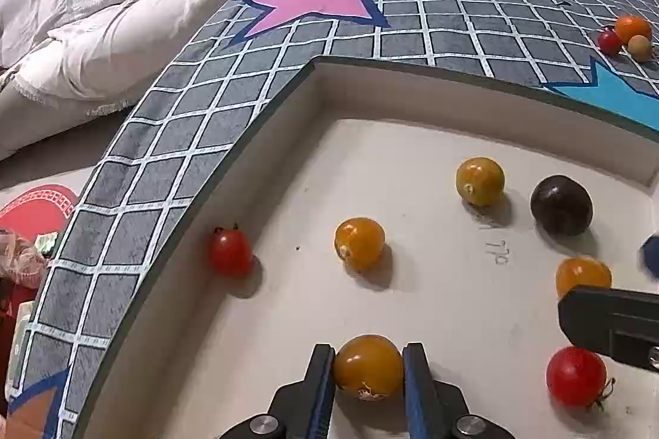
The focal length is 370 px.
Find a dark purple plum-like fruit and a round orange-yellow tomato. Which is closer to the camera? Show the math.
Dark purple plum-like fruit: pixel (561, 205), depth ≈ 13.7 cm
Round orange-yellow tomato: pixel (367, 367), depth ≈ 10.9 cm
Depths: 10.9 < 13.7
Closer: round orange-yellow tomato
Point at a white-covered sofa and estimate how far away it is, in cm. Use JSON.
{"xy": [139, 2], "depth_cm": 76.5}
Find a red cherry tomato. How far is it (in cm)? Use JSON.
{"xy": [575, 376], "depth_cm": 10.4}
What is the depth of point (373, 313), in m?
0.143
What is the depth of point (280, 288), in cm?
15.3
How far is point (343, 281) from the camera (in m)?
0.151
